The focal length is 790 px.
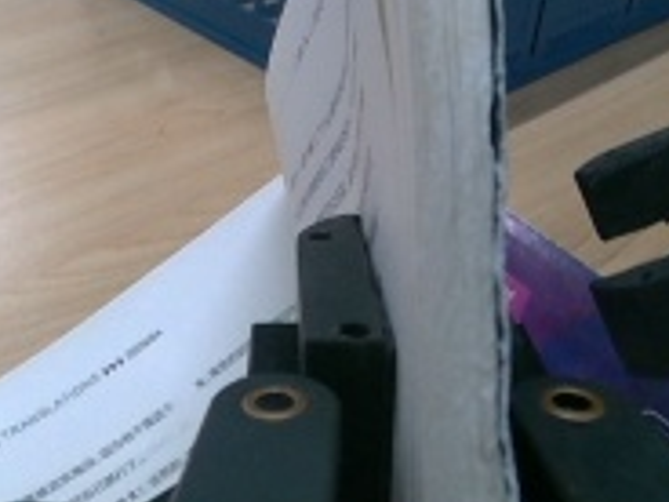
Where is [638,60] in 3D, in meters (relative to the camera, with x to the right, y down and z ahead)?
(0.149, -0.094, 0.394)

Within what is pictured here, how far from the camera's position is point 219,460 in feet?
0.215

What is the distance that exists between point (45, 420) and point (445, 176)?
16.0cm

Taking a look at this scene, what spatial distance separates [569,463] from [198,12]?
0.357m

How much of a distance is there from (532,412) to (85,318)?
0.179 metres

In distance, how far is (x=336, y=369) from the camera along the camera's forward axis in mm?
79

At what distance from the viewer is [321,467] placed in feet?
0.213

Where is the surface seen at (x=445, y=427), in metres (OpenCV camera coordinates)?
(0.010, 0.015, 0.067)

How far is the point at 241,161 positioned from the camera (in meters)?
0.299

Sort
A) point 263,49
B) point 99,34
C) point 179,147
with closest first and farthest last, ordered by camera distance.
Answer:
point 179,147, point 263,49, point 99,34

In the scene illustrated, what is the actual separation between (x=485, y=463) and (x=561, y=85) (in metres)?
0.328

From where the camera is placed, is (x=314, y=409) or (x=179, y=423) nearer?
(x=314, y=409)

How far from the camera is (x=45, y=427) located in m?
0.194

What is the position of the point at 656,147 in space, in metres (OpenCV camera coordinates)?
(0.086, -0.027, 0.212)

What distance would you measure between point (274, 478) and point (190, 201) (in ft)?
0.726

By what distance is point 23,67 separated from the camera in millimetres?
352

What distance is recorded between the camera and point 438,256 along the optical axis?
69 mm

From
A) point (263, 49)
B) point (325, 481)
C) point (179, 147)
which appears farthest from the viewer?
point (263, 49)

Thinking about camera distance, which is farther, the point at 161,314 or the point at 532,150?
the point at 532,150

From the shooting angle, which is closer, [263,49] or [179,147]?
[179,147]

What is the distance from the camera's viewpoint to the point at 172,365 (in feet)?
0.690

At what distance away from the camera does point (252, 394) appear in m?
0.075

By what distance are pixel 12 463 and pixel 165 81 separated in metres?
0.206
